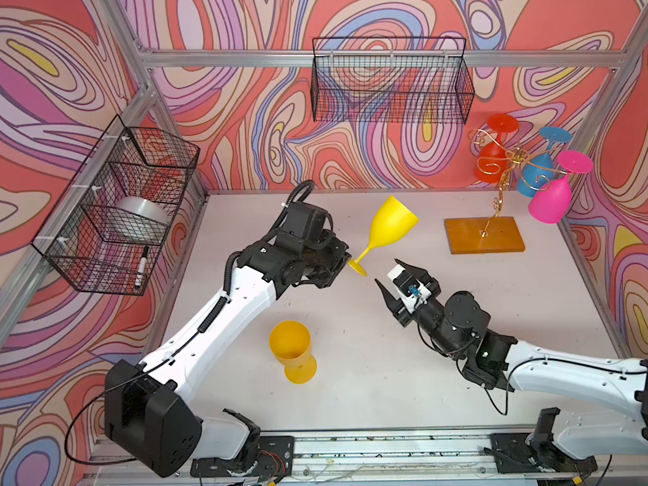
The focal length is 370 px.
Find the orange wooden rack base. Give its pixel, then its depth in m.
(487, 234), 1.103 m
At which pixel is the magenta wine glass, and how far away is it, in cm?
(543, 207), 93.5 cm
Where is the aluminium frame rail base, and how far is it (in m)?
(431, 471), 0.738 m
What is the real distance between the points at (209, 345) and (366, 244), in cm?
41.1
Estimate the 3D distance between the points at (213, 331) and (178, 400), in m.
0.085
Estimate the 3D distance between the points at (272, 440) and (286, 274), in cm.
43.3
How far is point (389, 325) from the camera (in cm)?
93.5
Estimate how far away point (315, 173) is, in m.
1.226
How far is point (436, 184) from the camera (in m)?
1.265
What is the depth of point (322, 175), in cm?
123.8
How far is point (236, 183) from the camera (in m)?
1.242
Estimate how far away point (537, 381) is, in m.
0.542
